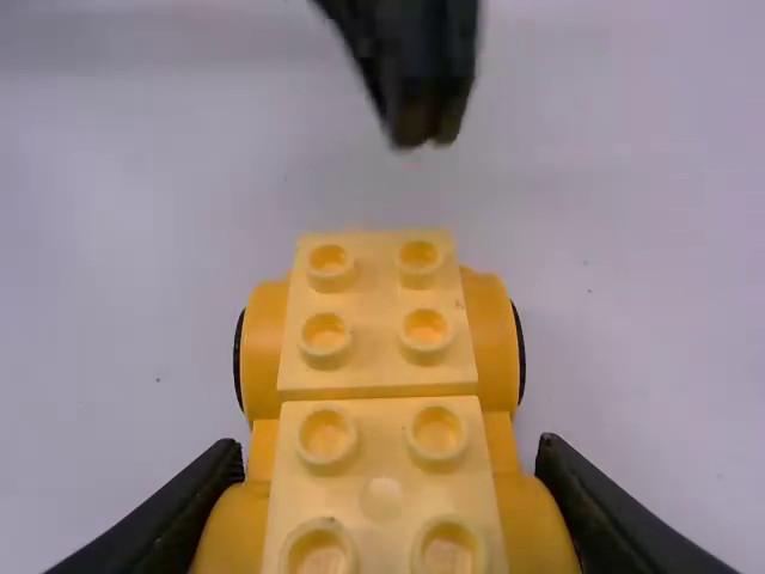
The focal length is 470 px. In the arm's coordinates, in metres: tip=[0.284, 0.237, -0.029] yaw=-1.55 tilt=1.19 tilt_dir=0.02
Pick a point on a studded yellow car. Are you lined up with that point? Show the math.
Studded yellow car: at (371, 323)
Going straight down, the gripper lands at: (387, 464)
Error right in the image: about -0.003 m
Error up in the image: about 0.013 m
Image right, in the arm's axes = (cos(yaw), sin(yaw)) = (cos(-1.55), sin(-1.55)) = (0.021, -1.000)
Image up, in the arm's axes = (-sin(yaw), cos(yaw)) = (1.000, 0.021)
Move = error right * image right + error up * image up = -0.003 * (0.021, -1.000) + 0.013 * (1.000, 0.021) = (0.013, 0.003) m
Goal = tip + move = (0.284, 0.237) + (0.013, 0.003) = (0.297, 0.240) m
Distance to move = sqrt(0.013^2 + 0.003^2) = 0.013 m
Lined up (within 0.02 m)? 0.013 < 0.02, so yes
